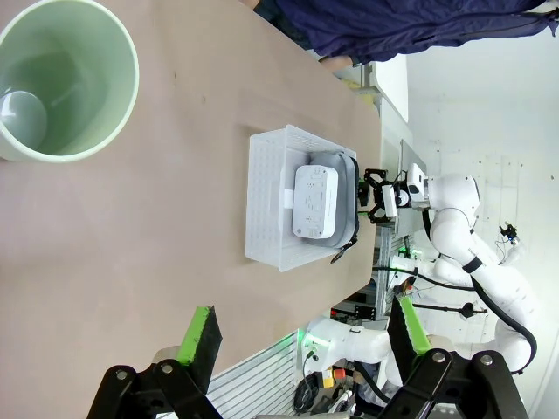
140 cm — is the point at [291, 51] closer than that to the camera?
Yes
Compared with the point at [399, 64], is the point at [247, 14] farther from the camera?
No
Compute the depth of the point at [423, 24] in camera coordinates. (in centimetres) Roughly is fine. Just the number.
47
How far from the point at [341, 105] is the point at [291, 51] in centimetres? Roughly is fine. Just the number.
26
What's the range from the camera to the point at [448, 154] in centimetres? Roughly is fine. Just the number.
312
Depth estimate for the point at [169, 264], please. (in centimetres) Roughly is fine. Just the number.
37
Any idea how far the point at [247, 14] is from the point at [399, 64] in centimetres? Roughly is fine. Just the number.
127
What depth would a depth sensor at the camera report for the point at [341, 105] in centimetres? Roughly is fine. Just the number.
78
